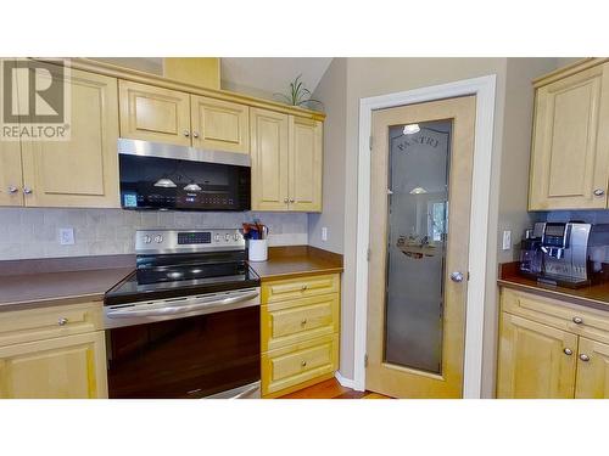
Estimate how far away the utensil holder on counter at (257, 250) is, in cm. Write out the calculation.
Edge pixels: (257, 239), (257, 262)
Physical size ≈ 18.9 cm
Size in pixels = 262 - 239 = 23 px
Focal length ≈ 250 px
Distance from the camera = focal length * physical size / size in pixels = 250 * 18.9 / 23 = 205.4 cm
